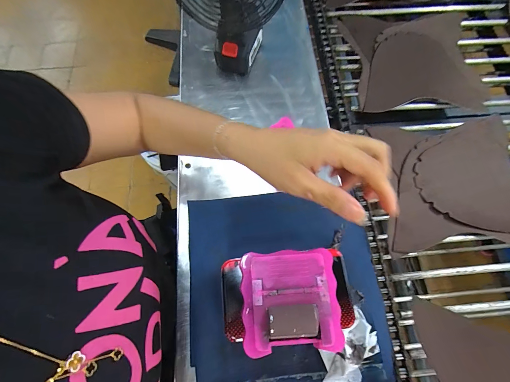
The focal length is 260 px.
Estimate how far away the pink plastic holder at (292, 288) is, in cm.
28.7
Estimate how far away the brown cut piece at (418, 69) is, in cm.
59.4
